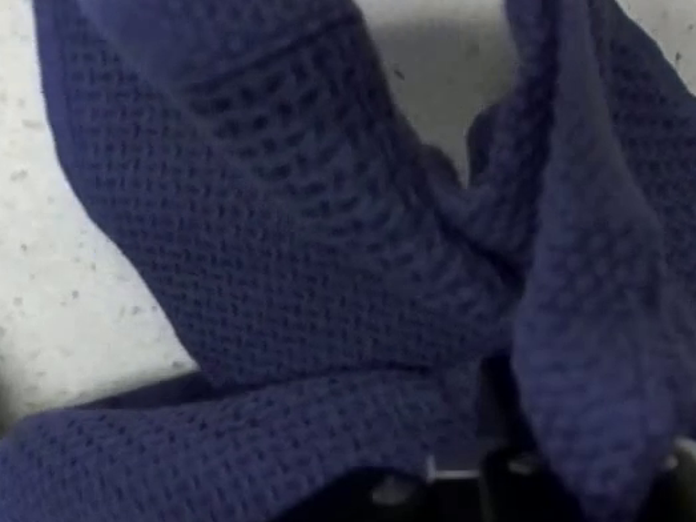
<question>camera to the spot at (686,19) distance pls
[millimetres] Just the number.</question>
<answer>265</answer>
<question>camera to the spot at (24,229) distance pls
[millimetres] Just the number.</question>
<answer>253</answer>
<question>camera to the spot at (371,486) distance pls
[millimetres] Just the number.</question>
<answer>120</answer>
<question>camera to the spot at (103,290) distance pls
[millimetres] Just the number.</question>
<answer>265</answer>
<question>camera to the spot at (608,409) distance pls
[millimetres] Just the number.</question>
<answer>124</answer>
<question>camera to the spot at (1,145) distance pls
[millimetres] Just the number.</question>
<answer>243</answer>
